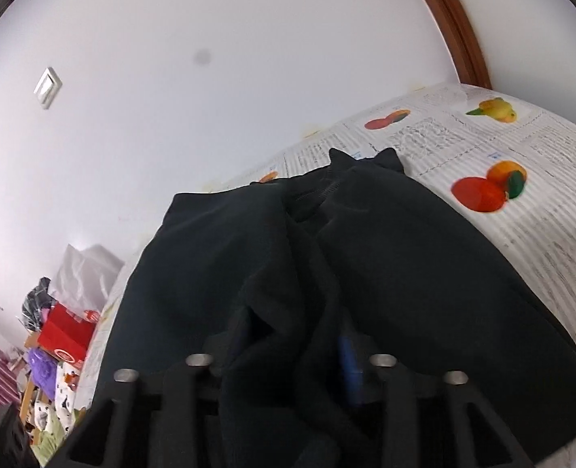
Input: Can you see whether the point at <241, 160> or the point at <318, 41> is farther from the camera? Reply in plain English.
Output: The point at <241, 160> is the farther one.
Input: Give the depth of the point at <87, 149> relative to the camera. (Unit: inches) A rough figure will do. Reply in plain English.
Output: It's 16 inches away.
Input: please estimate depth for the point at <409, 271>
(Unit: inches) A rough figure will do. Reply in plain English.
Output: The point at <409, 271> sits about 5 inches away.
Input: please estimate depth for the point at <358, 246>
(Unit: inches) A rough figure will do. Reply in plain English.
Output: Its depth is about 7 inches.
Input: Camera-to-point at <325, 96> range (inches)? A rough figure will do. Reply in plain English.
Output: Depth: 16 inches.
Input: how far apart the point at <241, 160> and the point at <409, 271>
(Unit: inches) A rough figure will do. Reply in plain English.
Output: 16 inches or so.
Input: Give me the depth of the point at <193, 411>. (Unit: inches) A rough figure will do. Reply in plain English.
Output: Roughly 2 inches from the viewpoint.
